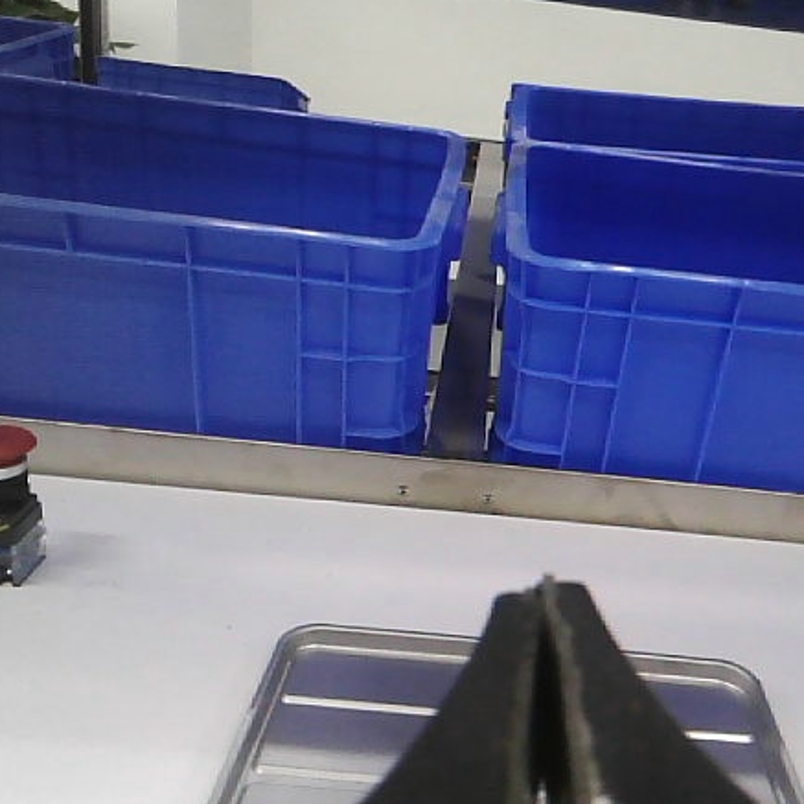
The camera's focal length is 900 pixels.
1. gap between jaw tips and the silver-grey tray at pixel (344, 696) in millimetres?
328 millimetres
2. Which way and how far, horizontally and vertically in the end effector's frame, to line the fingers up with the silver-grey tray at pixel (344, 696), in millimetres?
88 millimetres left; 199 millimetres down
